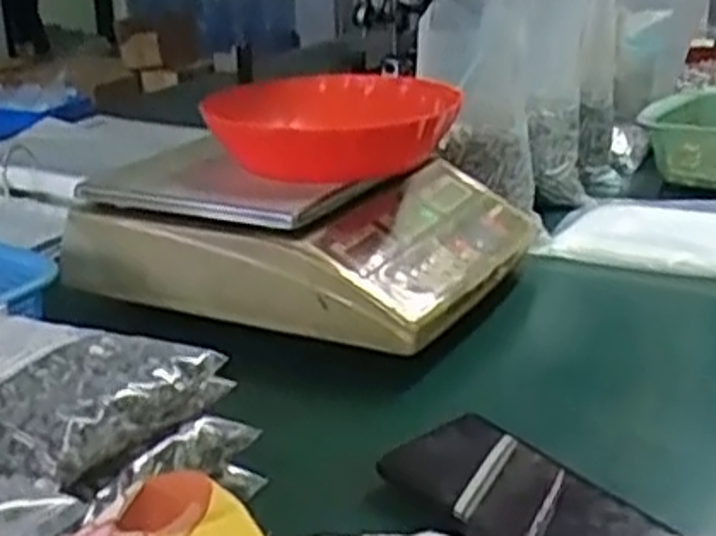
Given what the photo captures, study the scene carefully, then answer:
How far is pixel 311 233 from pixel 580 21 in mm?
491

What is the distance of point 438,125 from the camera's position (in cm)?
80.0

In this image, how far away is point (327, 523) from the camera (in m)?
0.756

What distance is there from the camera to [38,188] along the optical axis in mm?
1090

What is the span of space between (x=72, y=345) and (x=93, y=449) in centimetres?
7.4

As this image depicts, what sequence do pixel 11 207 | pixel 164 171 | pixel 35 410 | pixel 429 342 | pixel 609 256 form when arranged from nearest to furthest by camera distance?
pixel 35 410, pixel 429 342, pixel 164 171, pixel 609 256, pixel 11 207

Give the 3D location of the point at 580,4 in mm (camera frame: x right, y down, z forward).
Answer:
(231, -275, 1058)

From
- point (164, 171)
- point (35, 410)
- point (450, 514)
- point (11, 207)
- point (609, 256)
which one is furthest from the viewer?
point (11, 207)

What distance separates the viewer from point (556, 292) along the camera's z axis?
91.7cm

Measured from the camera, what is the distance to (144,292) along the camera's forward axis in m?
0.781

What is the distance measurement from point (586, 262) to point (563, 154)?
184 millimetres

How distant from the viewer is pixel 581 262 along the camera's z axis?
0.906 meters

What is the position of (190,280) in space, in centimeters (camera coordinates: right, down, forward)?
(-12.6, 1.0, 75.8)

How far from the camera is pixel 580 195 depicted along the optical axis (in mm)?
1056

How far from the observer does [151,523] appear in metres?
0.424

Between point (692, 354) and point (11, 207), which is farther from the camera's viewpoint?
point (11, 207)

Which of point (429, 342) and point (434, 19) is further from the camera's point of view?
point (434, 19)

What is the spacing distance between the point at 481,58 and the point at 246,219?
0.339 m

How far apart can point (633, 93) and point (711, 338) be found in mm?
516

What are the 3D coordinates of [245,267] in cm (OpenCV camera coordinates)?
(-8.2, -0.1, 73.5)

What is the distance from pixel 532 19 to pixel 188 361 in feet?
2.013

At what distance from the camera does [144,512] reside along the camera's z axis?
1.390ft
